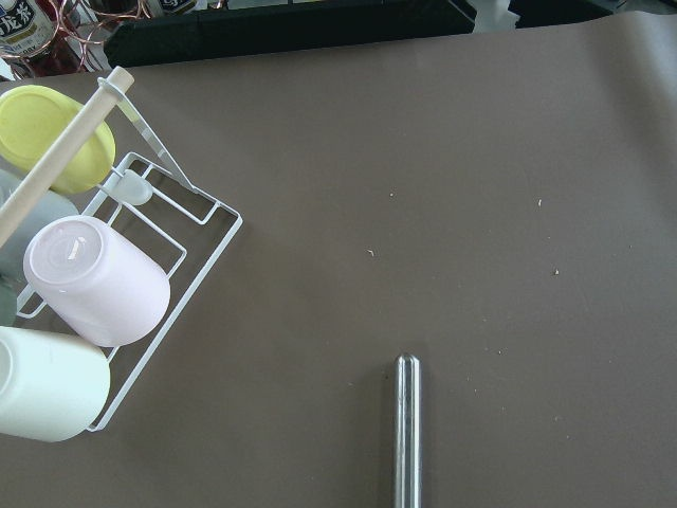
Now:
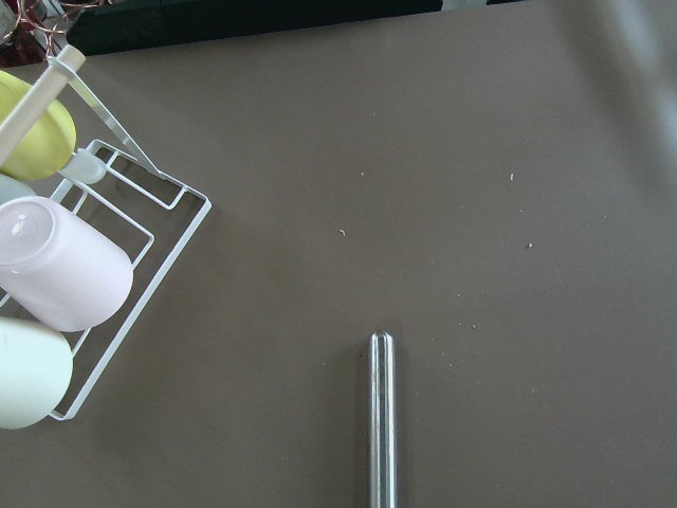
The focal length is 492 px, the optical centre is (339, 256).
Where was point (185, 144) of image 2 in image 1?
[218, 159]
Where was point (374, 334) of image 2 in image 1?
[401, 357]
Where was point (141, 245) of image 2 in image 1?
[173, 259]
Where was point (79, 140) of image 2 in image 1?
[117, 154]
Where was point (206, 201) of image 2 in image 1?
[238, 217]
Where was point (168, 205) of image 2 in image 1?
[201, 220]
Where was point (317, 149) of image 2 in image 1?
[348, 169]
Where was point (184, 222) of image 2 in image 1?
[216, 238]
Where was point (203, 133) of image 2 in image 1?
[236, 149]
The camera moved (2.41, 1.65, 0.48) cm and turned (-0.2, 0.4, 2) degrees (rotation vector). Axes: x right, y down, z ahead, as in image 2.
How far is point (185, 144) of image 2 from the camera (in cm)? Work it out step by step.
Match in image 1: (218, 159)
Lens distortion: small
Without the rotation = (218, 159) rotated by (0.2, -0.4, -2) degrees = (211, 161)
Parallax in x = 211 - 185 = 26 px
Pixels from centre = 211 - 339 = -128 px
Depth = (focal length · move right - pixels from centre · move ahead) / parallax = (492 · 2.41 - (-128) · 0.48) / 26 = (1185.72 - (-61.44)) / 26 = 1247.16 / 26 = 48.0 cm
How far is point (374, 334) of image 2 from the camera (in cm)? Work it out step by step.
Match in image 1: (401, 357)
Lens distortion: small
Without the rotation = (401, 357) rotated by (0.2, -0.4, -2) degrees = (401, 353)
Parallax in x = 401 - 374 = 27 px
Pixels from centre = 401 - 339 = 62 px
Depth = (focal length · move right - pixels from centre · move ahead) / parallax = (492 · 2.41 - 62 · 0.48) / 27 = (1185.72 - 29.76) / 27 = 1155.96 / 27 = 42.8 cm
